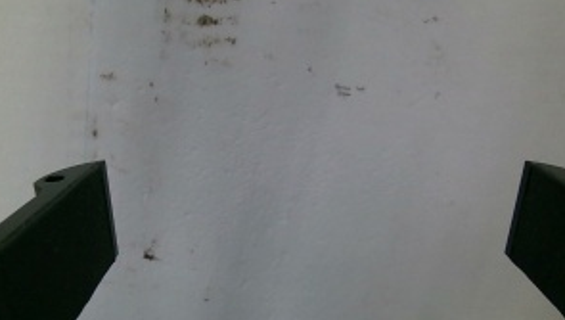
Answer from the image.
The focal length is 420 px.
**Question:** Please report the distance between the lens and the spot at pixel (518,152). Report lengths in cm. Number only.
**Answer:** 23.7

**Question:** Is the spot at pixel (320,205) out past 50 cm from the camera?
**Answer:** nope

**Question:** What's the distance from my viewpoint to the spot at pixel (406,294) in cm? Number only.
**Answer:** 24.9

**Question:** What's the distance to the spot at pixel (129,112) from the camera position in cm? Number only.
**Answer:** 22.5

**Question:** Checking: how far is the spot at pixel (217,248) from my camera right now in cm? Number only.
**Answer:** 24.0

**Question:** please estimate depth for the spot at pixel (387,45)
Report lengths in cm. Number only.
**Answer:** 22.4

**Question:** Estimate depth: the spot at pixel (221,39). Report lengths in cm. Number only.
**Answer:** 22.0

